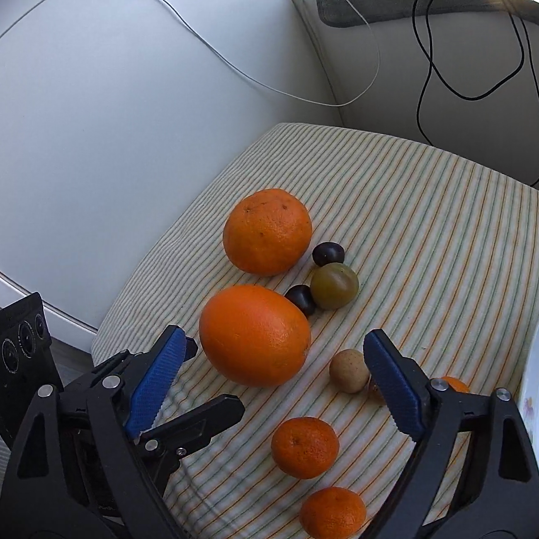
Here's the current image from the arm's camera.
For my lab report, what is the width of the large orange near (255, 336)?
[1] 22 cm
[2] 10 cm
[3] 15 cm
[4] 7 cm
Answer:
[4] 7 cm
